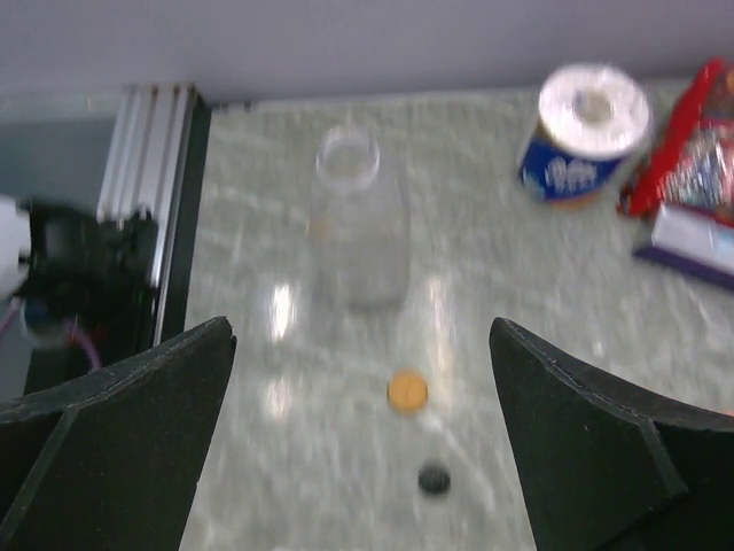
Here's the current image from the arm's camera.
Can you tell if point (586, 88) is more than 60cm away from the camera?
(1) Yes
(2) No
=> 2
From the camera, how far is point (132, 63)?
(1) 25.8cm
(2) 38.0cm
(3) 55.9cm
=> 3
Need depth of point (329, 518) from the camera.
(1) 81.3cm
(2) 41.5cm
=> 2
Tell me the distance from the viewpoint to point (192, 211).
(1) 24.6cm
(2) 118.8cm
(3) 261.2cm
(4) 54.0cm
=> 4
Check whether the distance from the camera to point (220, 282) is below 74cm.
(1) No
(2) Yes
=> 2
